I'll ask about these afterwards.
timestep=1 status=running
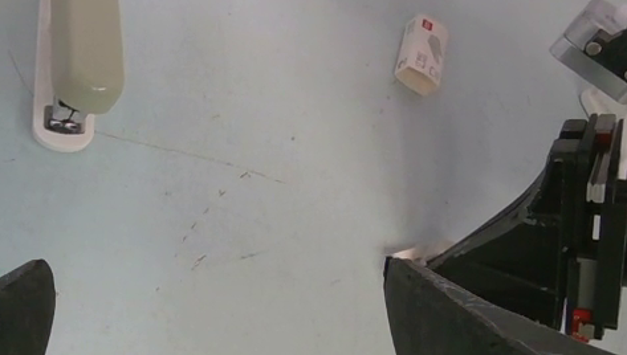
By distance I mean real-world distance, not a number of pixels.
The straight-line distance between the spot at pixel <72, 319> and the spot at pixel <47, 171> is 73mm.
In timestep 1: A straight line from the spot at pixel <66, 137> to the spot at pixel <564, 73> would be 472mm long.
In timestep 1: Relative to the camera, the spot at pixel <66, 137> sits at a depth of 266mm.
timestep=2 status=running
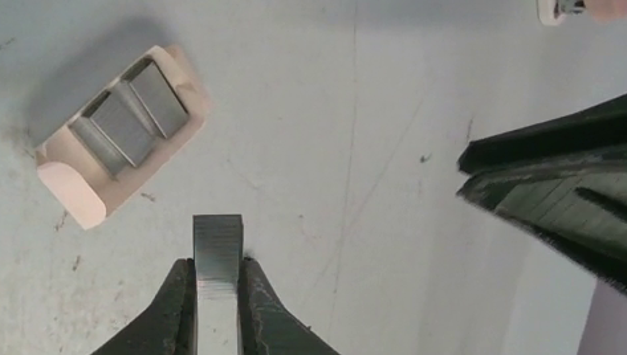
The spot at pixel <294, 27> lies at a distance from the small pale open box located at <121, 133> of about 97mm.
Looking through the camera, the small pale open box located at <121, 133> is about 194mm away.
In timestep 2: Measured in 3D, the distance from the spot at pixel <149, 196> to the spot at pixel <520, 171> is 136mm.
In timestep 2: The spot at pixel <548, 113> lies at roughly 457mm from the camera.
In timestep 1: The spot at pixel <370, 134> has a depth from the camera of 399mm.
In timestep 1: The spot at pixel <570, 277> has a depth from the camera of 296mm.
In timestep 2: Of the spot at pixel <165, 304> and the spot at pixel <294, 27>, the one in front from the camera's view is the spot at pixel <165, 304>.
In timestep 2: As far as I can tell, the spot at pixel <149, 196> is 217mm from the camera.
